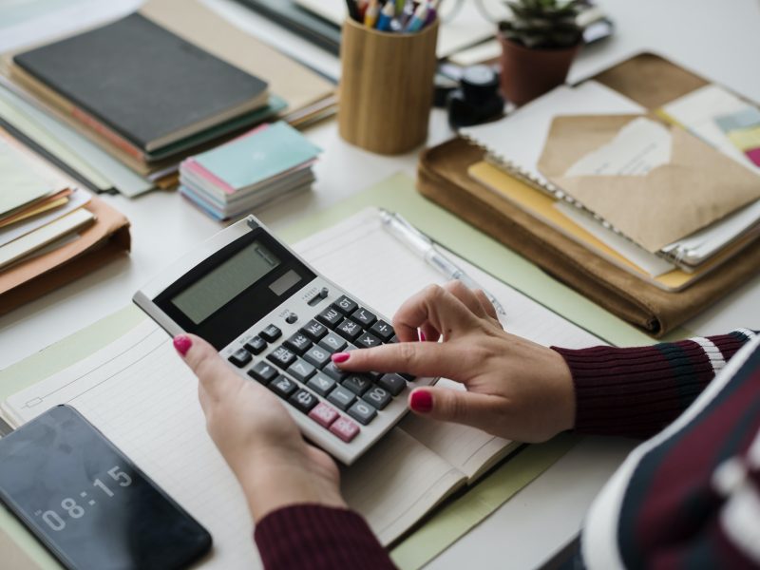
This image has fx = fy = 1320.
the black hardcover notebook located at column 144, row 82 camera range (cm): 109.1
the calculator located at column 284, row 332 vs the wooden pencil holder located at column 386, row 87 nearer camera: calculator
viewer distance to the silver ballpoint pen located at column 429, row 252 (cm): 98.6
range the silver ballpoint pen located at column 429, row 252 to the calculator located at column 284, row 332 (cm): 17.1
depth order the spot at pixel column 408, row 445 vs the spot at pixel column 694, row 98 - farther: spot at pixel column 694, row 98
